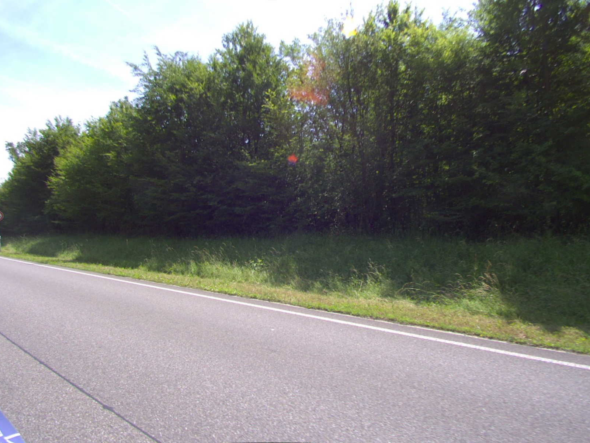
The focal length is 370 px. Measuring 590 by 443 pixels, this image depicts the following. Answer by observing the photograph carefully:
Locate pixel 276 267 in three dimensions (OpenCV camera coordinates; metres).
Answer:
(-0.61, 1.48, 12.12)

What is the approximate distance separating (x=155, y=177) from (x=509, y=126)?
59.0 ft

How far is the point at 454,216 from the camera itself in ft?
40.6

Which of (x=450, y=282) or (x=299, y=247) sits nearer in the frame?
(x=450, y=282)

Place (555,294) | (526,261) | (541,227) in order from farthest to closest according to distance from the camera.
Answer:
(541,227) → (526,261) → (555,294)

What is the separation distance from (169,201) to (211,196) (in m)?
3.95

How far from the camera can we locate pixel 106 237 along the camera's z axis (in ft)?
81.1

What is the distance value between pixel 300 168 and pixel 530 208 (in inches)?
311

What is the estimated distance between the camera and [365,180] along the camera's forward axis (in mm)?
12995

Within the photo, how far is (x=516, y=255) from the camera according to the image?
901 cm

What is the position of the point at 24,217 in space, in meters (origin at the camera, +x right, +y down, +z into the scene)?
(-28.86, -0.43, 37.68)

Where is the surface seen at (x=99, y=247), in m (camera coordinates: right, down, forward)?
(-11.95, 1.57, 21.81)

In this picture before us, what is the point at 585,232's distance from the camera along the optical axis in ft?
35.0

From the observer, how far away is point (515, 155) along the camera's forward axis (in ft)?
33.7

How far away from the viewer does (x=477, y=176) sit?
10839 mm

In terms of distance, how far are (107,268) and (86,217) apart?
1754 centimetres

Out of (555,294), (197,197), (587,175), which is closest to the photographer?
(555,294)

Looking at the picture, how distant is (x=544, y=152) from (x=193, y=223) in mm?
15790

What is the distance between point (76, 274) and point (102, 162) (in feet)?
54.2

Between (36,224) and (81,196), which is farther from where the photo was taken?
(36,224)

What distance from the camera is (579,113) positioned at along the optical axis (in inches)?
385

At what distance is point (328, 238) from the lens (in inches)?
510

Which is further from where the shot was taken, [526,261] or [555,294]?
[526,261]
